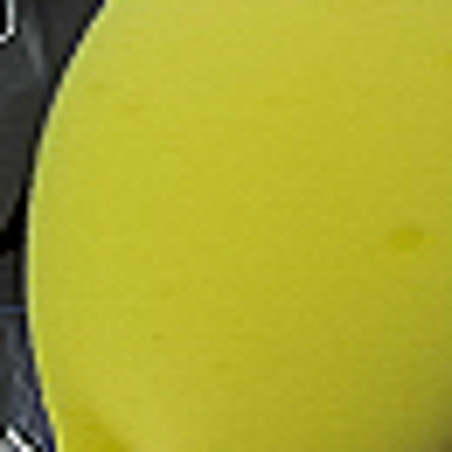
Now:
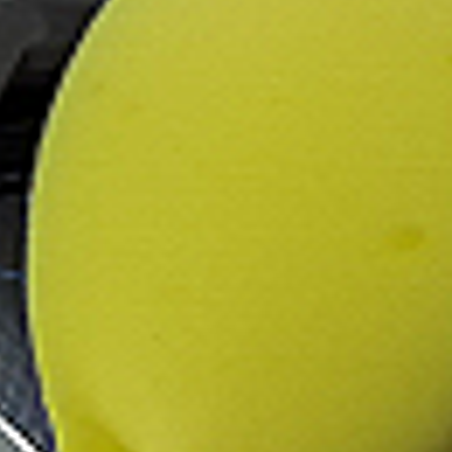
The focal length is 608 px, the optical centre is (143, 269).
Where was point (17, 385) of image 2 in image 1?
[34, 405]
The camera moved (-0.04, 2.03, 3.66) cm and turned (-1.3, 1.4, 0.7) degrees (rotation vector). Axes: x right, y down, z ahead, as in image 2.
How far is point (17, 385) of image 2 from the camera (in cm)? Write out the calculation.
In image 1: (34, 405)
Lens distortion: small
Corrected for the turn = (34, 405) rotated by (1.3, -1.4, -0.7) degrees = (21, 393)
Shift in y = 393 - 385 = 8 px, too small to triangulate
Estimated depth ≈ 116.8 cm
